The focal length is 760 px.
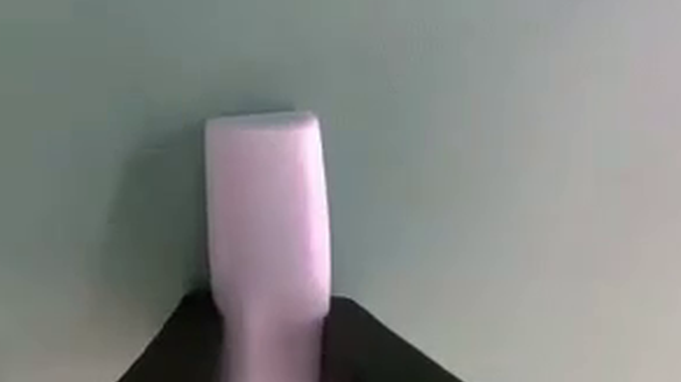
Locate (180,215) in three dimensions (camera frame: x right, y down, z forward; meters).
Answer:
(-0.019, 0.003, 0.091)

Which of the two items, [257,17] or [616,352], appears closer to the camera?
[257,17]

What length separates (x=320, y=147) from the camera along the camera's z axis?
0.091 meters

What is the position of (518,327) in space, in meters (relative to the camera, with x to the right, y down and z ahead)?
(0.025, 0.020, 0.115)

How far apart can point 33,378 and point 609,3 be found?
0.278 ft

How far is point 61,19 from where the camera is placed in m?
0.076

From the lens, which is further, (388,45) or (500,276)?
(500,276)

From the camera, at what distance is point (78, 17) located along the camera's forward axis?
77 millimetres

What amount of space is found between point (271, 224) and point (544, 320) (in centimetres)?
4.8

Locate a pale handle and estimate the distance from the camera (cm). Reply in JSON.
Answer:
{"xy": [264, 238], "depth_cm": 9.1}

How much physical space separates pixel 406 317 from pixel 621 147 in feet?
0.118

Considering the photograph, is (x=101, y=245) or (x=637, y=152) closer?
(x=101, y=245)

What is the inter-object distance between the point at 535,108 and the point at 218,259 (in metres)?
0.044

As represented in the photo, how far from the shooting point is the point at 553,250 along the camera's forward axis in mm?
111

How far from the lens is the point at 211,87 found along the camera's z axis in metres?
0.085

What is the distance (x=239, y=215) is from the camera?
89mm

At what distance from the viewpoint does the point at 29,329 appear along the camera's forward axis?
3.53 inches

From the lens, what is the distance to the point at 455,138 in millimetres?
98
